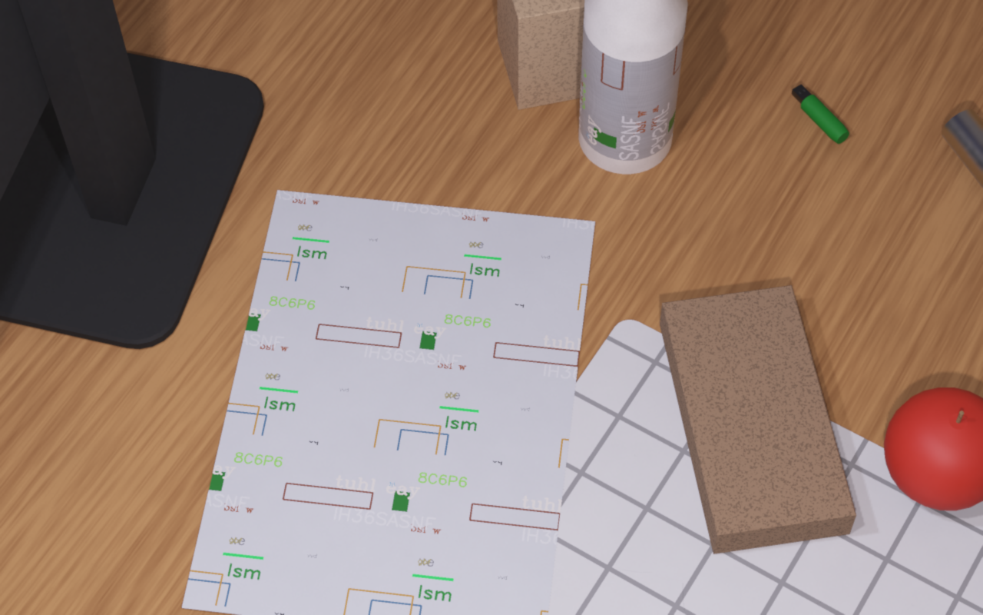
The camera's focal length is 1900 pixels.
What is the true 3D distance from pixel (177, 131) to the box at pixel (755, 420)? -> 43.4 cm
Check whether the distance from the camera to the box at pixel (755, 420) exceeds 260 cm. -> nope
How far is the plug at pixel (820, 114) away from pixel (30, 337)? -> 53.5 cm
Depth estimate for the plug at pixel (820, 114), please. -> 126.5 cm
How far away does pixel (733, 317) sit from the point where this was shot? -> 116.1 cm
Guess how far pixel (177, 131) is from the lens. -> 126.6 cm
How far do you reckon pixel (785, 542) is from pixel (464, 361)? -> 22.6 cm
